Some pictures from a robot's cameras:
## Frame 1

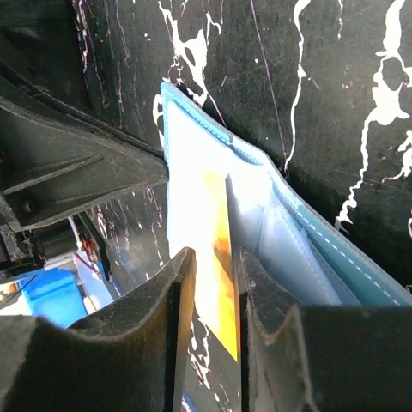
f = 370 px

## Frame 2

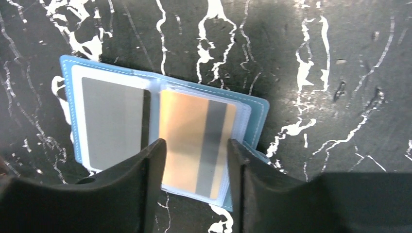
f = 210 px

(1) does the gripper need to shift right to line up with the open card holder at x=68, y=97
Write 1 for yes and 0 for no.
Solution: 0
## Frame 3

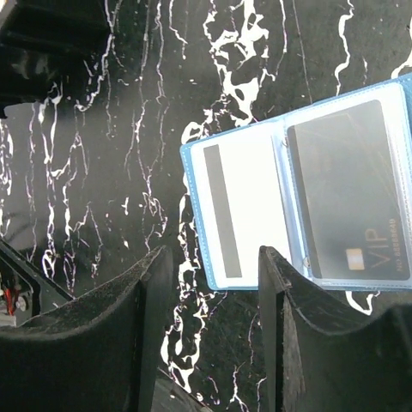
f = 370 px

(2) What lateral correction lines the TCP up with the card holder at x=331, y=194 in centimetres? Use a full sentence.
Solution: Measured left/right from the fingertips, the card holder at x=331, y=194 sits 6.0 cm to the right.
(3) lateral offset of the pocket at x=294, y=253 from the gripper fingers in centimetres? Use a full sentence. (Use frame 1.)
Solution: The TCP must translate sideways to align with the pocket at x=294, y=253, by 2.8 cm to the right.
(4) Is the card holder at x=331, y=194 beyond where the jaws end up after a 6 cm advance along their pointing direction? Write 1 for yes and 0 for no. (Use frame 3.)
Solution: 0
